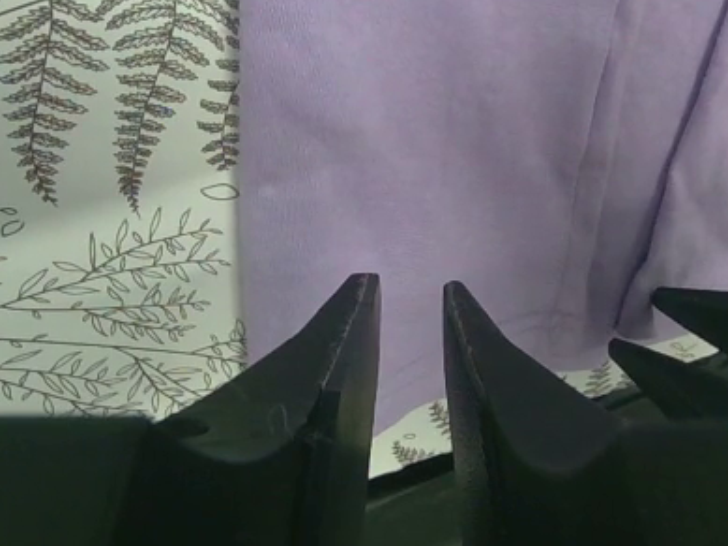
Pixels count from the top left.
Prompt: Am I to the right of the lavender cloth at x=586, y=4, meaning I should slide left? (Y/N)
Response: N

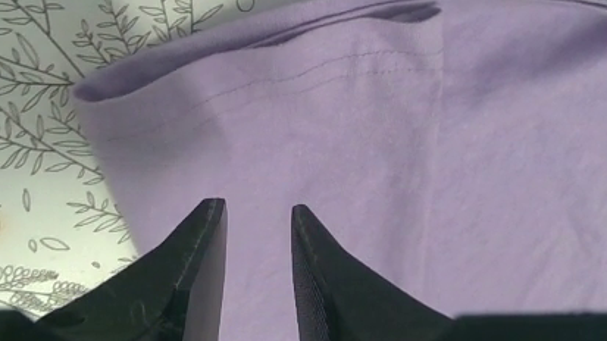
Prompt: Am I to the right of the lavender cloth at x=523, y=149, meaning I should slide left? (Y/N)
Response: N

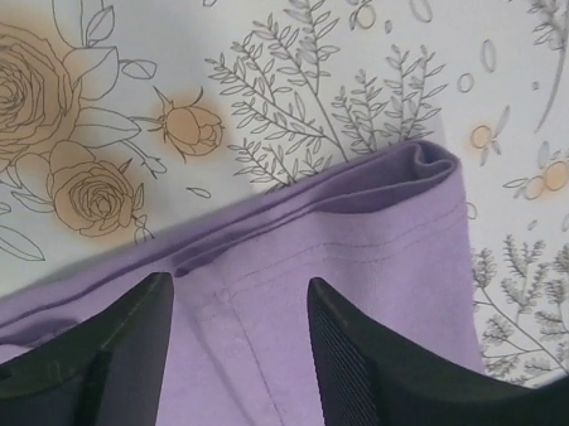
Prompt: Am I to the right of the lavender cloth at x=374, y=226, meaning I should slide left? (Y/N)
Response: N

